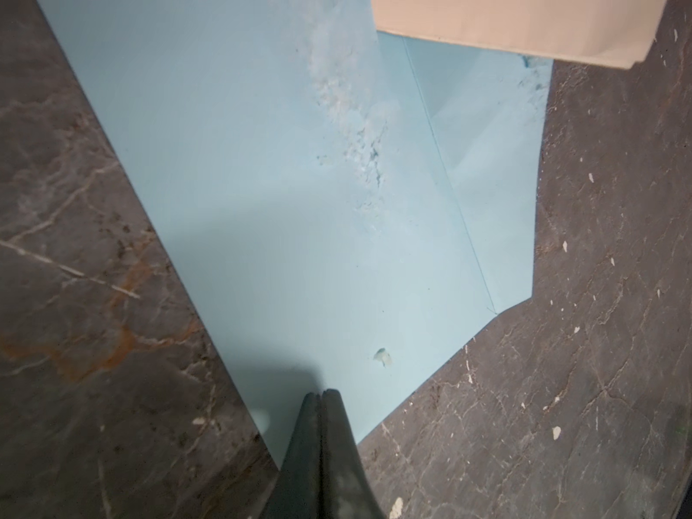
Prompt: please estimate depth for the spot at pixel <457, 167>
In mm, please.
Response: 130mm

Prompt: The spot at pixel <216, 116> — depth (mm)?
Response: 80mm

Prompt: i need the depth for the spot at pixel <564, 285>
In mm, please.
Response: 179mm

